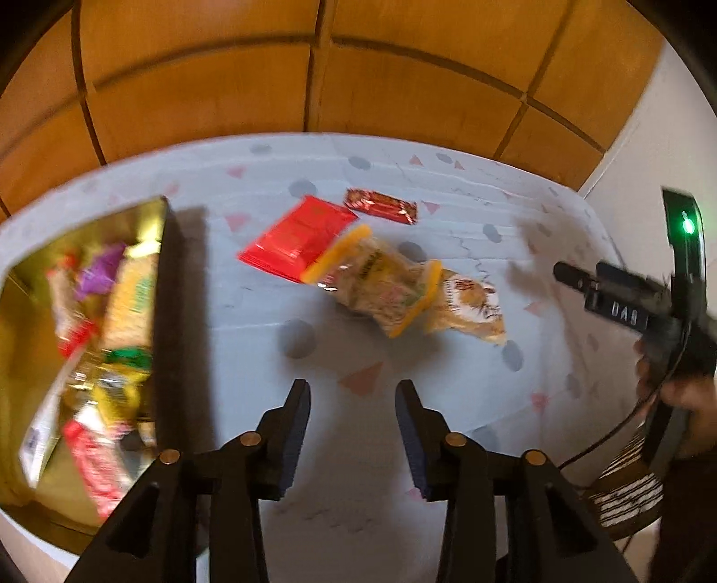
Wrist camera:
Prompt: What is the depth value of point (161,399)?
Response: 12.3cm

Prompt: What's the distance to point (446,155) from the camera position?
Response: 39.7cm

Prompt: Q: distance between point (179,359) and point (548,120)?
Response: 72.0cm

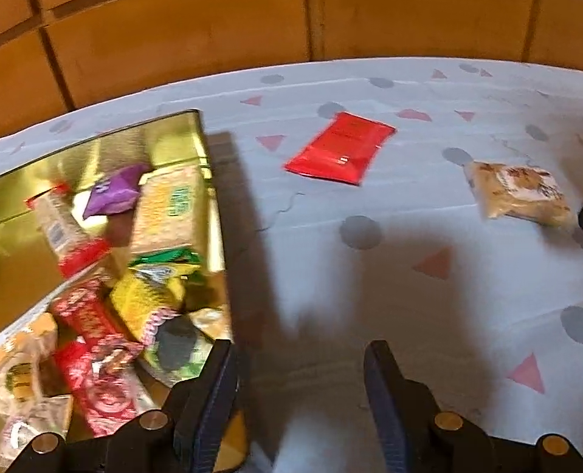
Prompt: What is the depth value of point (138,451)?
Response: 6.3cm

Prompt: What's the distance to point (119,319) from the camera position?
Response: 20.9cm

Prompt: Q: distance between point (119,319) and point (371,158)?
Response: 23.7cm

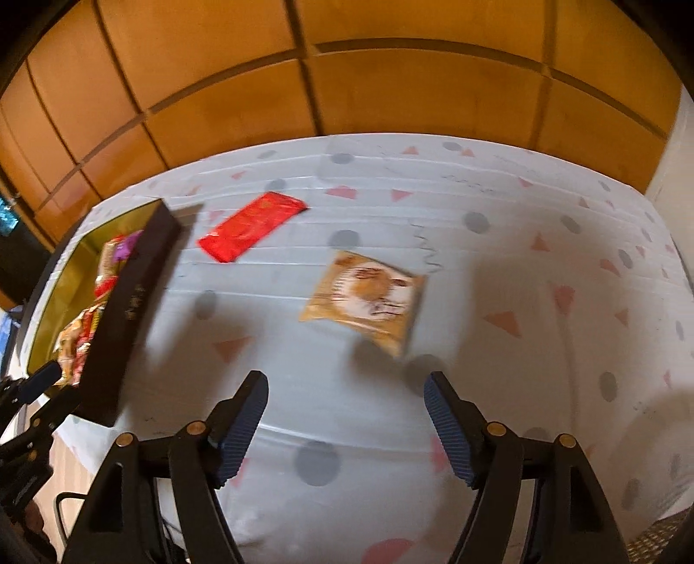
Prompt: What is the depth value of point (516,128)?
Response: 31.2cm

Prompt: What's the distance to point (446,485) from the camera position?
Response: 13.3cm

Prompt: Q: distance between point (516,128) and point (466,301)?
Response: 37.1cm

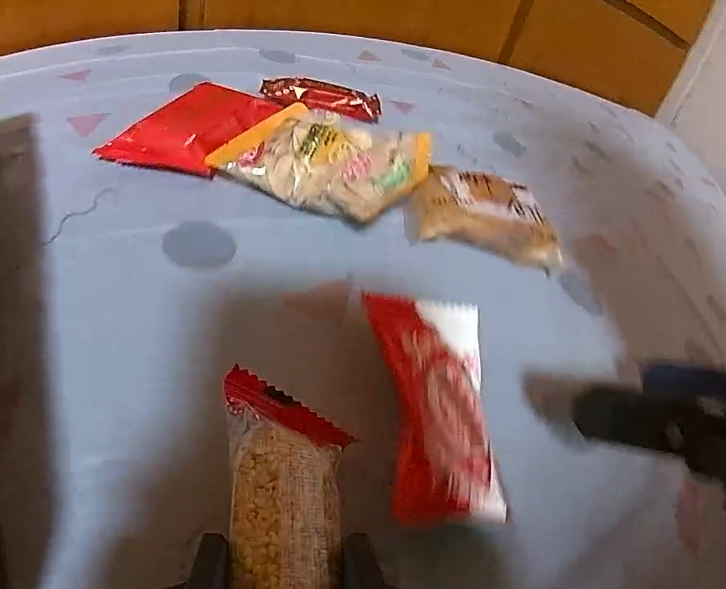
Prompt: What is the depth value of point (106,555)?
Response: 10.8cm

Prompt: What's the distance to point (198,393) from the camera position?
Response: 15.2cm

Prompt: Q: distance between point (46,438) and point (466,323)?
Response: 15.5cm

